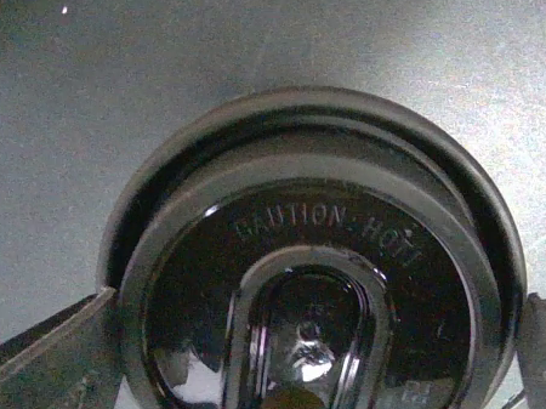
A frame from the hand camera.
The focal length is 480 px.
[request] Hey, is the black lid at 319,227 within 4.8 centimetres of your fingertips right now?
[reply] yes
